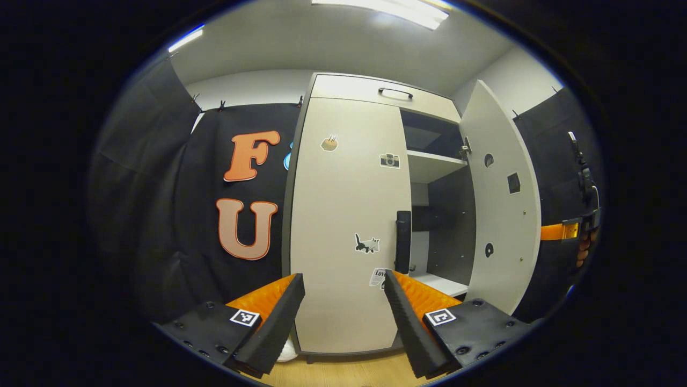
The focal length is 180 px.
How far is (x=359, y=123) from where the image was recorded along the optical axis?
0.402 metres

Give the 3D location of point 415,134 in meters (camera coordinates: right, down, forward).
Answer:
(0.284, -0.270, 0.590)

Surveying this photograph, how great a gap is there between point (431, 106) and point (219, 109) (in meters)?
1.280

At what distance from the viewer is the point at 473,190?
418 mm

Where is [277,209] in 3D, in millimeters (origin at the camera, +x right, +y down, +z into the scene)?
(-304, 76, 757)

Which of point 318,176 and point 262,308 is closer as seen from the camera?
point 262,308

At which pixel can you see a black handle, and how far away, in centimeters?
[395, 92], 45.5 centimeters

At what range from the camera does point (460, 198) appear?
0.488 meters

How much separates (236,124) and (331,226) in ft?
3.232

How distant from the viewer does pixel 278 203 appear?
76.4 centimetres

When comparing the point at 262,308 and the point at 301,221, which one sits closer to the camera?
the point at 262,308

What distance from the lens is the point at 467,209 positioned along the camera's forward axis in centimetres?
44.5

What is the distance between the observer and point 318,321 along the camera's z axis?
284mm

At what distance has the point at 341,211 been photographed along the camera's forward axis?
1.131ft

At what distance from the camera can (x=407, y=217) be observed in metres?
0.315

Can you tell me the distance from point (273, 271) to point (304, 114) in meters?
0.764

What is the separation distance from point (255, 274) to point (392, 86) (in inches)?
43.25
